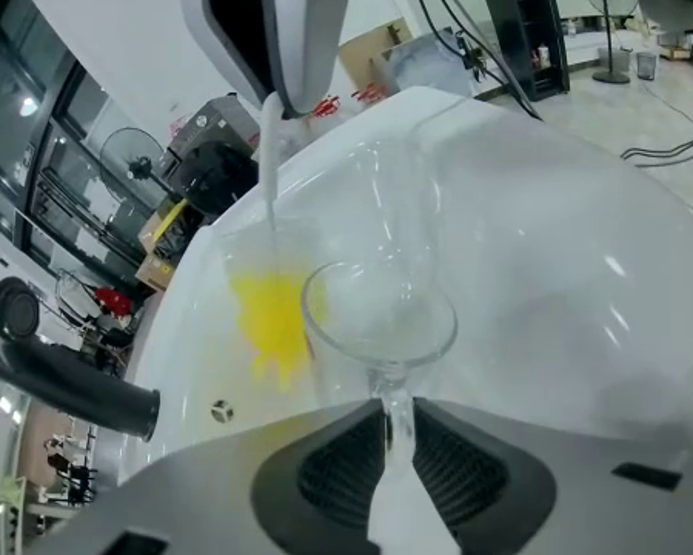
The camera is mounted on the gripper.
Pixel [302, 102] lies at roughly 102mm from the camera.
The distance from the camera to pixel [461, 84] comes out to 1317mm.
The range from the camera to pixel [345, 159] is 220mm.
